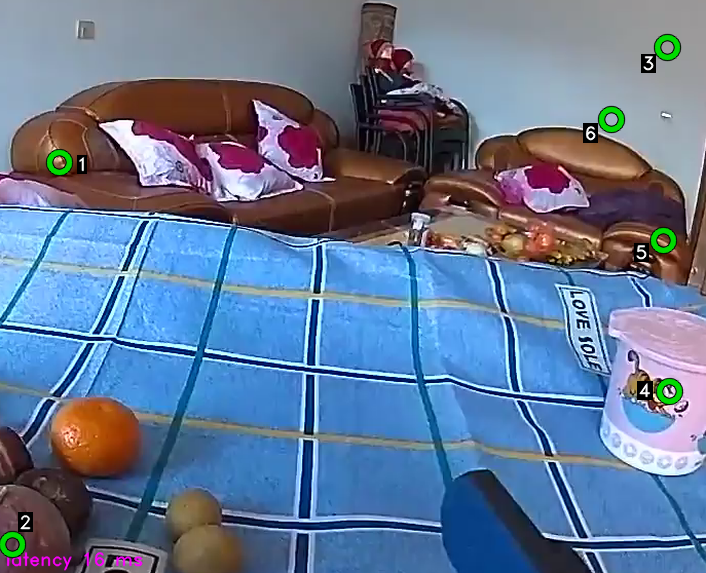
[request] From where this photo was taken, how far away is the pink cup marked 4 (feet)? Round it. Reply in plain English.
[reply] Its depth is about 1 foot.
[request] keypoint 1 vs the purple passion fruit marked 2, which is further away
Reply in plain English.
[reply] That's keypoint 1.
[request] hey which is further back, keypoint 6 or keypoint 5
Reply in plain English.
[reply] Keypoint 6, I'd say.
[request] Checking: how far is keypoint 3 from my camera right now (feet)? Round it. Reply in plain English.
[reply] 12 feet from the camera.
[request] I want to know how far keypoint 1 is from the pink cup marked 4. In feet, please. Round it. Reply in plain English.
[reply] Around 8 feet.
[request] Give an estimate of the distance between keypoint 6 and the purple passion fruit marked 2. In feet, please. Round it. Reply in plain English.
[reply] The distance is about 14 feet.
